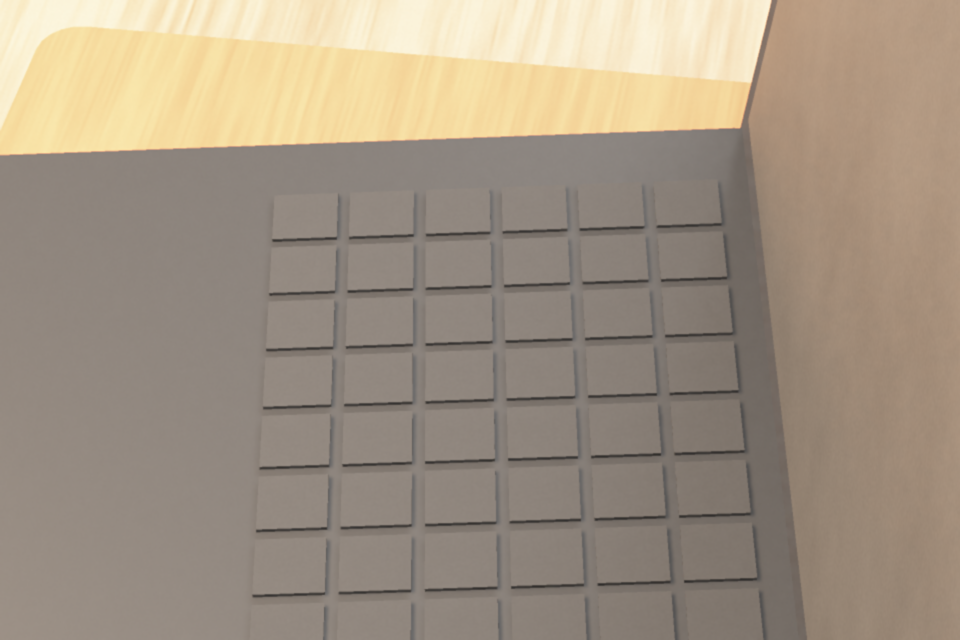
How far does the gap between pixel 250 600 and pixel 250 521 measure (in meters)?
0.023

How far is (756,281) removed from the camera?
28.45 inches

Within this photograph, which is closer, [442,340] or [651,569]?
[651,569]

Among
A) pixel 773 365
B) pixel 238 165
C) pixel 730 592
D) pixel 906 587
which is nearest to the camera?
pixel 906 587

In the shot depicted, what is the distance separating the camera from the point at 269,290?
72.6cm

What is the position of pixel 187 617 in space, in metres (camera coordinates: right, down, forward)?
(-0.064, 0.065, 0.655)

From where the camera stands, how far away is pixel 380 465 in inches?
26.96

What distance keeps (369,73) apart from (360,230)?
0.077 meters

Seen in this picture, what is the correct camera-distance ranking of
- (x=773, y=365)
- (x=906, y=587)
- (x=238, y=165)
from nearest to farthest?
(x=906, y=587) → (x=773, y=365) → (x=238, y=165)

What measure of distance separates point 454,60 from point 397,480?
0.539 feet

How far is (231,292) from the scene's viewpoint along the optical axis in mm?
727

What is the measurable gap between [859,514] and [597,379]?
0.120 meters

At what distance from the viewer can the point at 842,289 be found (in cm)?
62.5

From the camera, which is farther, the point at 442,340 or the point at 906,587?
the point at 442,340

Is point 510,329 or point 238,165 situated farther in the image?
point 238,165

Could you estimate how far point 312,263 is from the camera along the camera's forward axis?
2.401 ft

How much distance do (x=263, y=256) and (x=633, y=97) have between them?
4.61 inches

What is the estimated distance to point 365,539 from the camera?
0.668 metres

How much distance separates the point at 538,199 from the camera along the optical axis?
745 mm

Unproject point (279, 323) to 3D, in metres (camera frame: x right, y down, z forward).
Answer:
(-0.048, 0.001, 0.717)

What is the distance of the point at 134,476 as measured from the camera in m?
0.685

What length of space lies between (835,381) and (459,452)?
0.331ft

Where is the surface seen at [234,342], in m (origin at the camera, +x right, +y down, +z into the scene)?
(-0.059, 0.005, 0.715)
